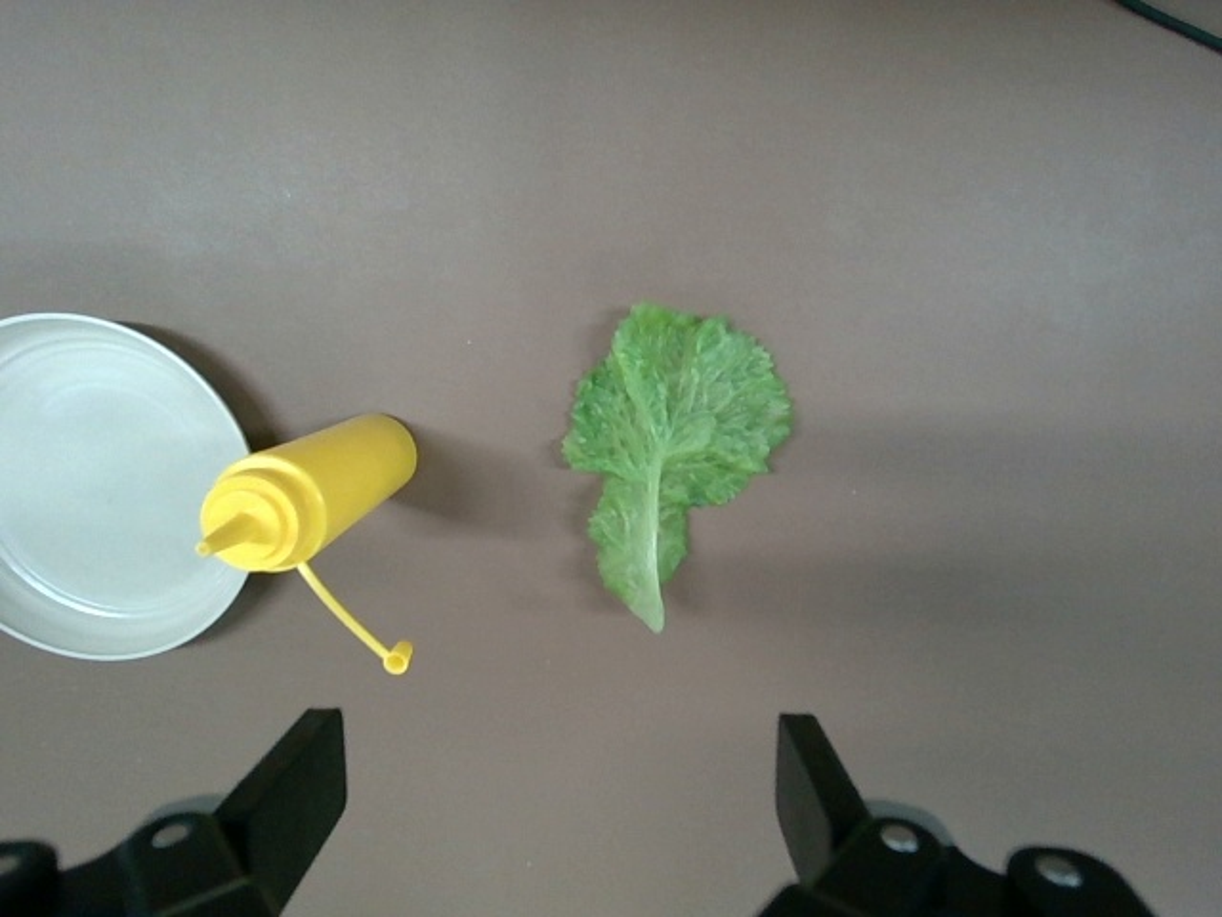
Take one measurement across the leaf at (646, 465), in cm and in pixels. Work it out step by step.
Actual size ≈ 13.9 cm
Edges: (596, 542), (736, 330)
Apparent size = sqrt((736 - 596)^2 + (542 - 330)^2) = 254 px
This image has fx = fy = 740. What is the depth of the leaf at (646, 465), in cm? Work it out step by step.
Depth = focal length * actual size / apparent size = 740 * 13.9 / 254 = 40.5 cm
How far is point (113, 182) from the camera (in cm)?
39.6
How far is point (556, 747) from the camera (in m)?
0.464
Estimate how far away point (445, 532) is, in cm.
43.4
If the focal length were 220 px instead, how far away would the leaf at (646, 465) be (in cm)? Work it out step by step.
Depth = focal length * actual size / apparent size = 220 * 13.9 / 254 = 12.0 cm
